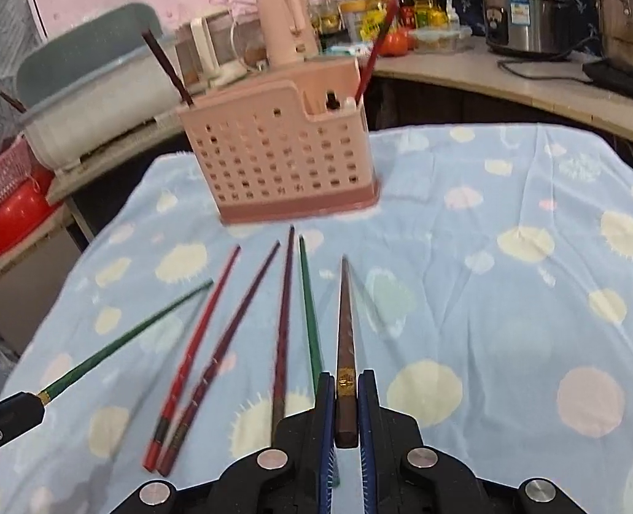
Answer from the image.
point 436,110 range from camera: 0.908 meters
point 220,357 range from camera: 0.278 meters
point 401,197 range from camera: 0.390 meters
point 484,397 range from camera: 0.199 meters
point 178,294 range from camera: 0.356 meters
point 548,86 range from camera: 0.578 meters
